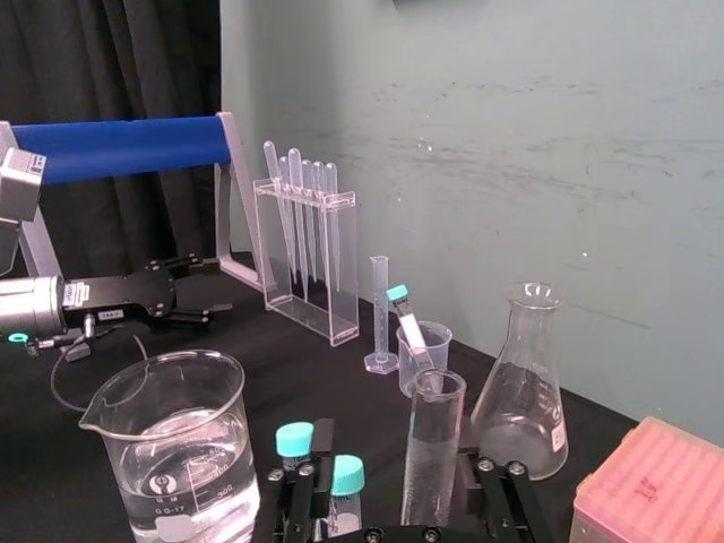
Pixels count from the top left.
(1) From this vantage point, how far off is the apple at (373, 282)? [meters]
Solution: I don't see any apple in this image.
(2) Find a dark curtain. Give the pixel, then the depth in meters.
Solution: (114, 58), 0.924 m
